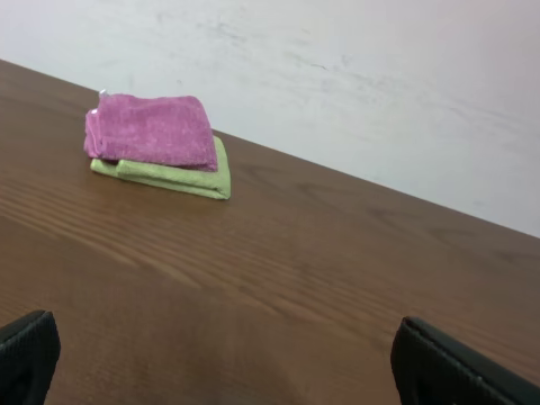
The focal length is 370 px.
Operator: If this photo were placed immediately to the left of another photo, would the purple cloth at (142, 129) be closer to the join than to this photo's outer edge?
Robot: no
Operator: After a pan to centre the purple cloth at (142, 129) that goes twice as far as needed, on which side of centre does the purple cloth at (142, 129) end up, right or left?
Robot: right
